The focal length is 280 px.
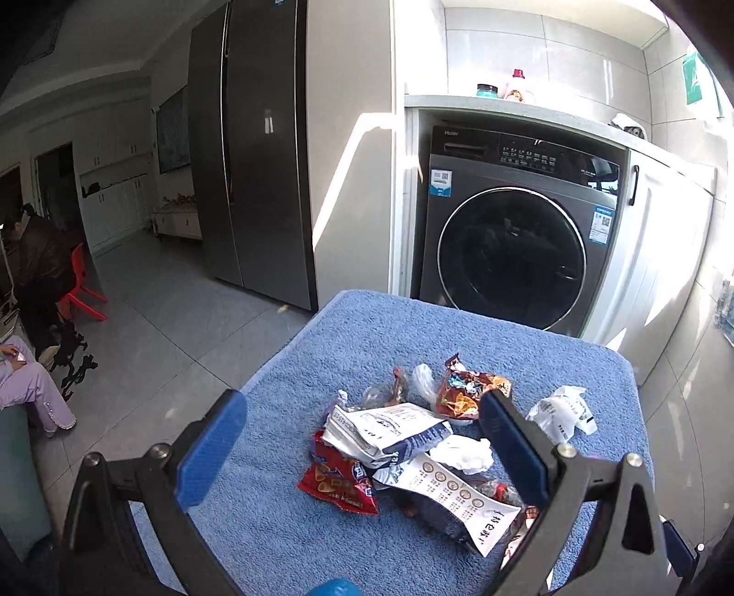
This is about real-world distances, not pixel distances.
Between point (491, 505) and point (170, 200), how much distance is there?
11.692 ft

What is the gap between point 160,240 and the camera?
2.670 meters

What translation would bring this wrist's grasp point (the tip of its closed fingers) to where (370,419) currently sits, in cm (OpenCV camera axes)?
(0.6, 5.9, 9.4)

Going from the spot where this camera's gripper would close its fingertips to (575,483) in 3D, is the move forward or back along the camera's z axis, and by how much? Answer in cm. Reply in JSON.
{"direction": "back", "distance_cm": 8.3}

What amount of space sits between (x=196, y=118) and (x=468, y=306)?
1.661m

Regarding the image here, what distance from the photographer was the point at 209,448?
0.242 ft

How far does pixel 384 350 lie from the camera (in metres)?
0.415

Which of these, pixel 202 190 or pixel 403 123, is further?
pixel 202 190

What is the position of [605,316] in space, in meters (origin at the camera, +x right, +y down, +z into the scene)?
(0.810, 0.024, 0.682)

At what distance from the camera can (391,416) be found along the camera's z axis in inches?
9.41

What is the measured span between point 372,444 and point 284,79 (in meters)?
1.169

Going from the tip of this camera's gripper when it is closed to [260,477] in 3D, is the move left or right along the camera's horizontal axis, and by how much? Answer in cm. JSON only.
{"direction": "left", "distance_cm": 10.6}

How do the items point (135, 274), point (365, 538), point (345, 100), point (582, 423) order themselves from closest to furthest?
point (365, 538)
point (582, 423)
point (345, 100)
point (135, 274)

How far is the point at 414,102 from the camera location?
0.685 meters

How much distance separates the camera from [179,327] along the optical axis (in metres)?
1.262

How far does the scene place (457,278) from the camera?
876 millimetres

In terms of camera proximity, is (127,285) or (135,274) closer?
(127,285)

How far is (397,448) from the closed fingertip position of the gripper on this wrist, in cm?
9.8

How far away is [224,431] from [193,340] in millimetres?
1337

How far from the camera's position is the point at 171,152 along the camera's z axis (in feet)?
7.055

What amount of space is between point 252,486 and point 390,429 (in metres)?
0.161

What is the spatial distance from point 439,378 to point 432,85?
3.797ft

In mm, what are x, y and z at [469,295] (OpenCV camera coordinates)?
(345, -45, 877)

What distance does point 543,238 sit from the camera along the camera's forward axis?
66.5 centimetres

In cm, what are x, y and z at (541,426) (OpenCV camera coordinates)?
(21.0, 13.8, 26.3)

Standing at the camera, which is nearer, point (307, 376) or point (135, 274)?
point (307, 376)

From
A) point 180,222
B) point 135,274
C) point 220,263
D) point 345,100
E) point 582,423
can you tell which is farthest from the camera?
point 180,222
